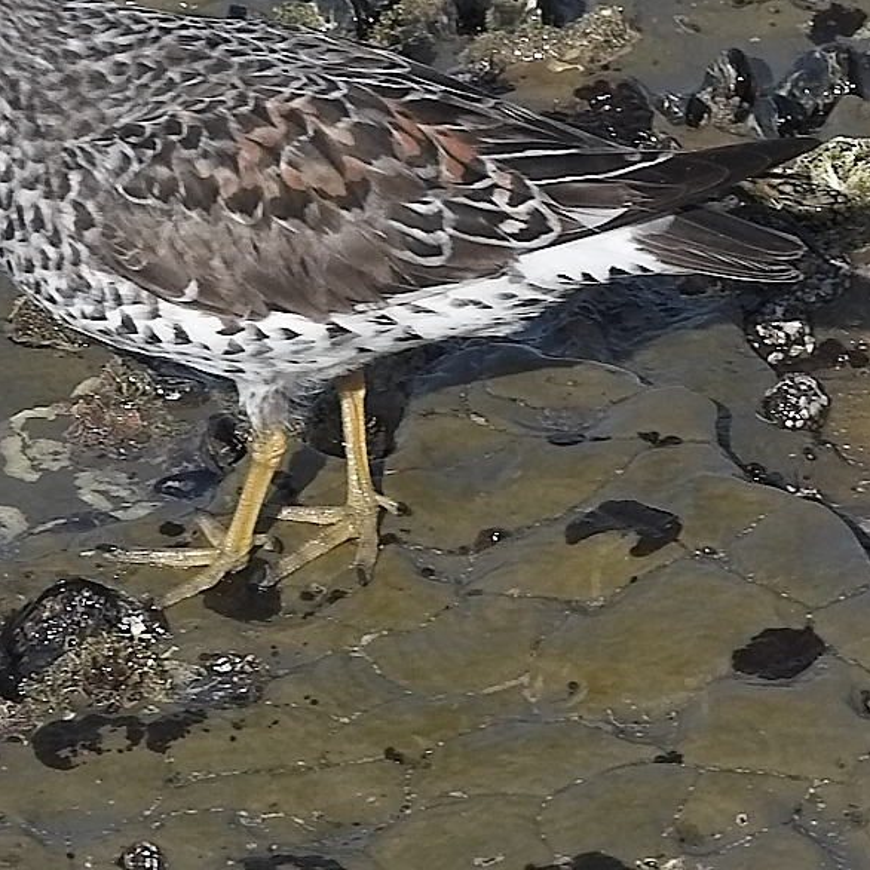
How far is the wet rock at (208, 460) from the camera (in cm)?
675.0
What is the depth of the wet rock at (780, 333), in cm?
694.9
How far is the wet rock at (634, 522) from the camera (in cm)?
602.7
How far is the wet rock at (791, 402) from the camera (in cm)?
655.9
